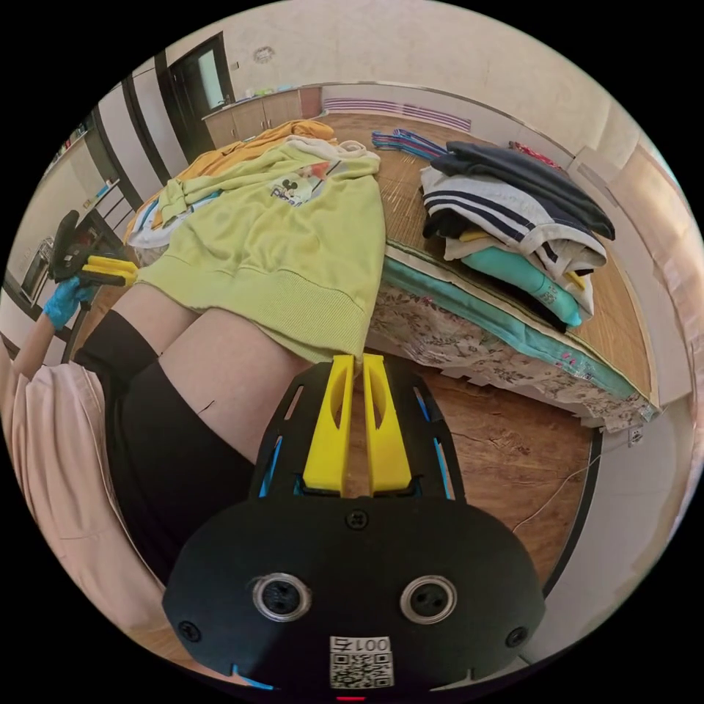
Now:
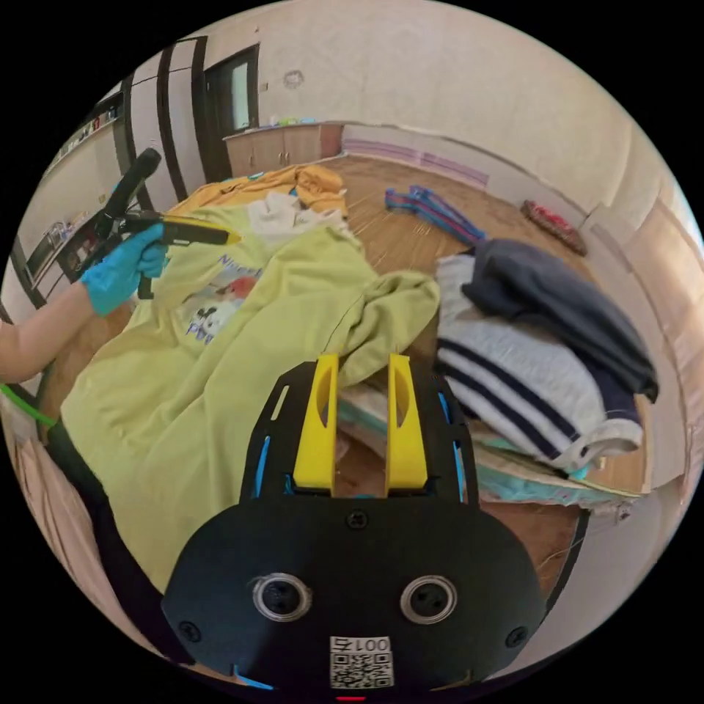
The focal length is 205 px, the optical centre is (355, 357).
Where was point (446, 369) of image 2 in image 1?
[429, 204]
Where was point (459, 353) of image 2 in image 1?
[436, 194]
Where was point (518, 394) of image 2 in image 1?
[477, 201]
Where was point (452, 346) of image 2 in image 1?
[432, 194]
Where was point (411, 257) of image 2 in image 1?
[400, 176]
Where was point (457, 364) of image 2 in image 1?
[436, 198]
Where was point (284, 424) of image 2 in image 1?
on the gripper
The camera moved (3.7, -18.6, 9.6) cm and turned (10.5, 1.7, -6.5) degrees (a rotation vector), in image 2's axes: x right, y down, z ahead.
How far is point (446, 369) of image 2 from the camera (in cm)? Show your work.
In image 1: (429, 204)
Lens distortion: too large to triangulate
Depth by eye ≈ 20.2 cm
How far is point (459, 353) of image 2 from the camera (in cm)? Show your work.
In image 1: (436, 194)
Lens distortion: too large to triangulate
Depth by eye ≈ 19.9 cm
